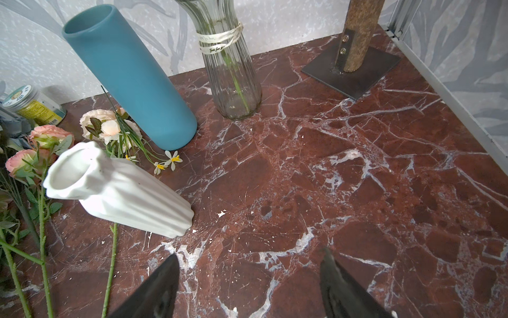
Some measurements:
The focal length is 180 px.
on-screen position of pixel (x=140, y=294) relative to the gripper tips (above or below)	below
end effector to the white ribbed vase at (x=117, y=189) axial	79 mm
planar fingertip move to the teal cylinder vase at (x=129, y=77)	169 mm to the left, 73 mm up
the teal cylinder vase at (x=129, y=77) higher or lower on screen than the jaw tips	higher
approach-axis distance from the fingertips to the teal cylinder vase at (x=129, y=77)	209 mm
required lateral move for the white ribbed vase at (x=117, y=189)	left
